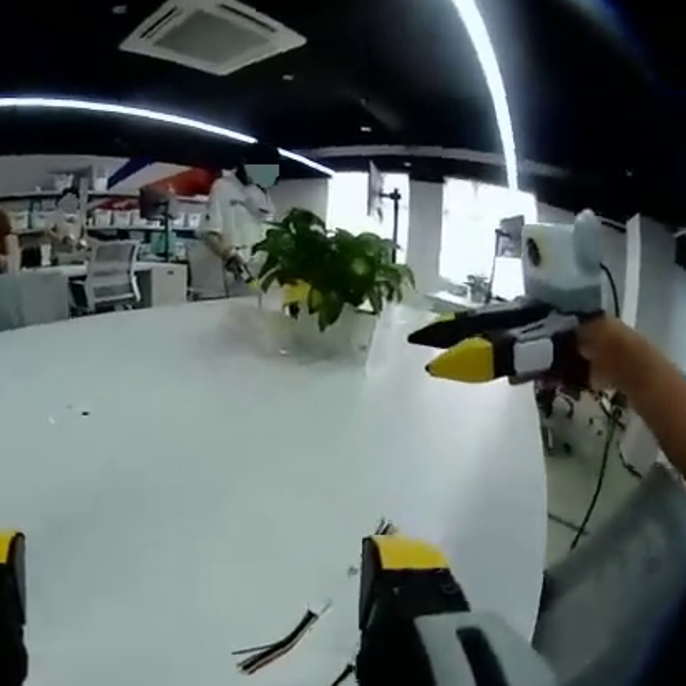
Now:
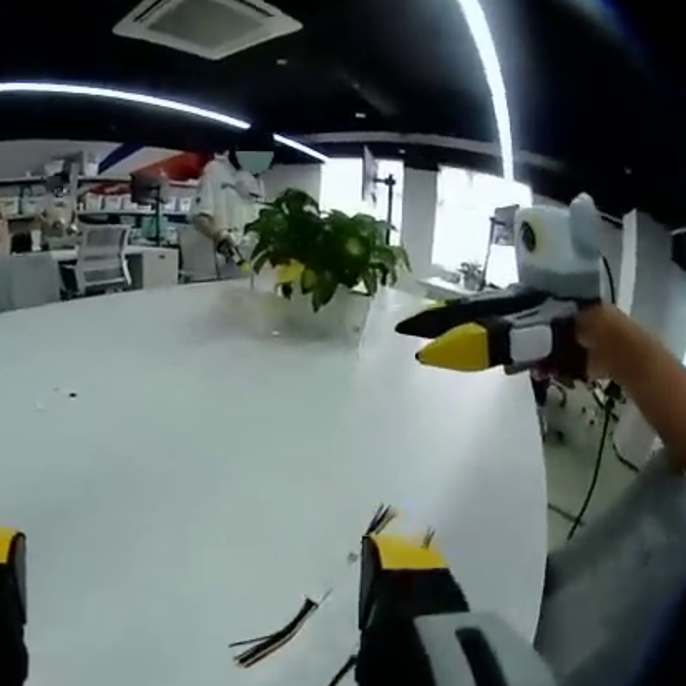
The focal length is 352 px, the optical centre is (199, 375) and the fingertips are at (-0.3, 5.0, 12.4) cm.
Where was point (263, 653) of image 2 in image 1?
[265, 661]
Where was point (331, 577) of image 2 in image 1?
[332, 592]
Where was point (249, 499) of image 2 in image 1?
[255, 515]
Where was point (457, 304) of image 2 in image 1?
[464, 317]
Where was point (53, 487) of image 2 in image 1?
[62, 500]
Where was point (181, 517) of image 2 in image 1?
[187, 532]
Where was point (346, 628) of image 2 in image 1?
[346, 635]
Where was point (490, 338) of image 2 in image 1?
[495, 351]
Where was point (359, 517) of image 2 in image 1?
[361, 531]
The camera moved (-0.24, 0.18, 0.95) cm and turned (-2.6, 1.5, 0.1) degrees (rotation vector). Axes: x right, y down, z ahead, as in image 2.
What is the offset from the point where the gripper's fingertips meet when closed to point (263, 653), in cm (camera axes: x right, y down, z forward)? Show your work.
Match in image 1: (265, 661)
Lens distortion: too large to triangulate
Estimated depth ~ 16.7 cm
Right of the camera ~ 4.0 cm
Down from the camera ~ 17.5 cm
Offset = (right, down, depth) - fingertips = (4.0, 17.5, 16.7) - (-0.3, 5.0, 12.4) = (4.3, 12.5, 4.3) cm
Between the fingers? no
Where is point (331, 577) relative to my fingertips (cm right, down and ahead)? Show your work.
Match in image 1: (332, 592)
Lens distortion: too large to triangulate
Estimated depth ~ 22.0 cm
Right of the camera ~ 10.0 cm
Down from the camera ~ 15.3 cm
Offset = (right, down, depth) - fingertips = (10.0, 15.3, 22.0) - (-0.3, 5.0, 12.4) = (10.3, 10.3, 9.6) cm
Between the fingers? no
